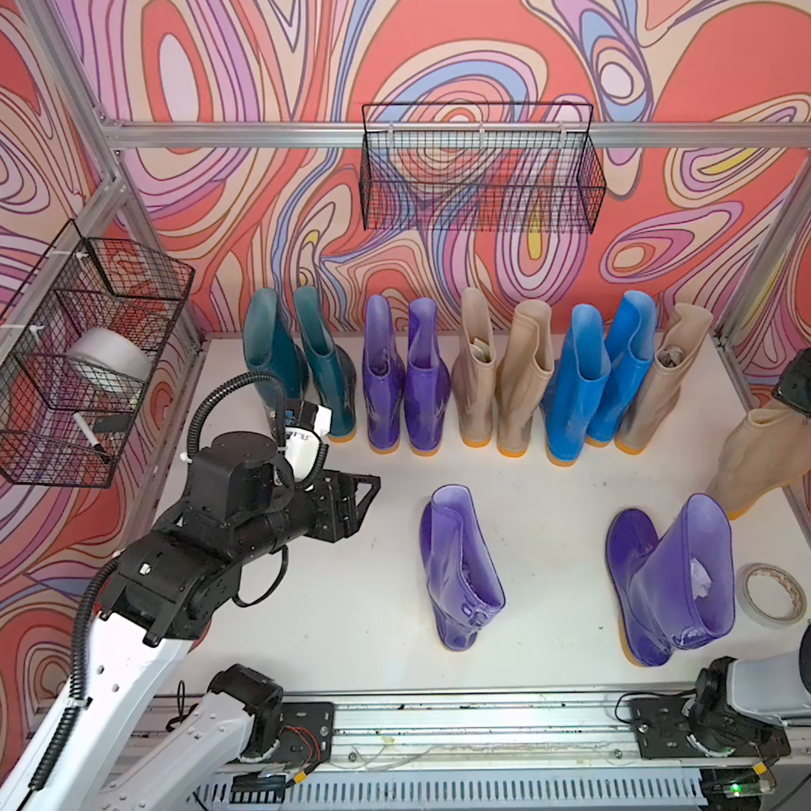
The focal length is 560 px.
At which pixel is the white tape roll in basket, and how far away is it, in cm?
(102, 347), 75.6 cm
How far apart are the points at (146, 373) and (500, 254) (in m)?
0.689
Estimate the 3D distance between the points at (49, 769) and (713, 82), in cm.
110.5
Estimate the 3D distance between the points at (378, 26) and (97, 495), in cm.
86.0
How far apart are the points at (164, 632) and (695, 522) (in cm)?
59.0
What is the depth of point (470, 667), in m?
0.813
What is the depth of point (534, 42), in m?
0.843
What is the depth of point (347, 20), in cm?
81.4
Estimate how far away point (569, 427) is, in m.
0.930
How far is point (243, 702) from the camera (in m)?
0.639
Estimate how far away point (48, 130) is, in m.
0.808
